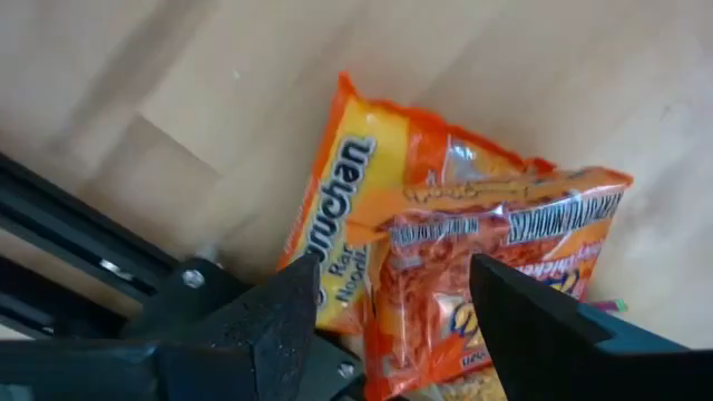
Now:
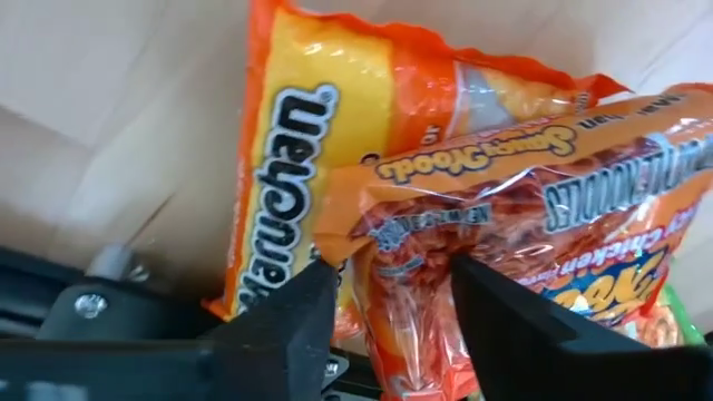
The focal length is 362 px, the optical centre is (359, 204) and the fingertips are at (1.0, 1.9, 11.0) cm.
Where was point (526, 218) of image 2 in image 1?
[498, 231]
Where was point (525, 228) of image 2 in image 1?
[496, 239]
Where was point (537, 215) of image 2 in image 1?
[505, 230]
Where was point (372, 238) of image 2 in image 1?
[391, 234]
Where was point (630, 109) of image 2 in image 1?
[558, 177]
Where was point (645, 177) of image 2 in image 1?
[567, 216]
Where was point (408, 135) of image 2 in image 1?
[416, 174]
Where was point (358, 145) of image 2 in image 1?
[385, 175]
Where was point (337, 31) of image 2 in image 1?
[380, 109]
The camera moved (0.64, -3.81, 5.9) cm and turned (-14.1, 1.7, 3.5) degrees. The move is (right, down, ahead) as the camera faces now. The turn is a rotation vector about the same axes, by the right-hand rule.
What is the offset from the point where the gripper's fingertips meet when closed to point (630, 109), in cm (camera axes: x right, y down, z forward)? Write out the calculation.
In image 1: (558, 177)
Lens distortion: small
Without the rotation = (558, 177) rotated by (14.1, -1.7, -3.5) degrees = (550, 72)
Disparity in x = 550 − 630 = -80 px
Pixels from centre = 550 − 359 = 191 px
Depth = (focal length × move right − pixels from centre × move ahead) / disparity = (362 × 0.64 − 191 × 5.9) / (-80) = (231.68 − 1126.9) / (-80) = -895.22 / (-80) = 11.2 cm
Right of the camera = (x − centre x) × depth / focal length = (630 − 359) × 11.2 / 362 = 8.4 cm
Down from the camera = (y − centre y) × depth / focal length = (109 − 204) × 11.2 / 362 = -2.9 cm
From the fingertips = (right, down, depth) − fingertips = (8.4, -2.9, 11.2) − (1.0, 1.9, 11.0) = (7.4, -4.8, 0.2) cm
Would the fingertips close on that exact spot? no
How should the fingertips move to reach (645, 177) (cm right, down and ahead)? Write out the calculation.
In image 1: (567, 216)
Lens distortion: small
Without the rotation = (567, 216) rotated by (14.1, -1.7, -3.5) degrees = (556, 114)
Disparity in x = 556 − 645 = -89 px
Pixels from centre = 556 − 359 = 197 px
Depth = (focal length × move right − pixels from centre × move ahead) / disparity = (362 × 0.64 − 197 × 5.9) / (-89) = (231.68 − 1162.3) / (-89) = -930.62 / (-89) = 10.5 cm
Right of the camera = (x − centre x) × depth / focal length = (645 − 359) × 10.5 / 362 = 8.3 cm
Down from the camera = (y − centre y) × depth / focal length = (177 − 204) × 10.5 / 362 = -0.8 cm
From the fingertips = (right, down, depth) − fingertips = (8.3, -0.8, 10.5) − (1.0, 1.9, 11.0) = (7.3, -2.7, -0.5) cm
Would the fingertips close on that exact spot? no
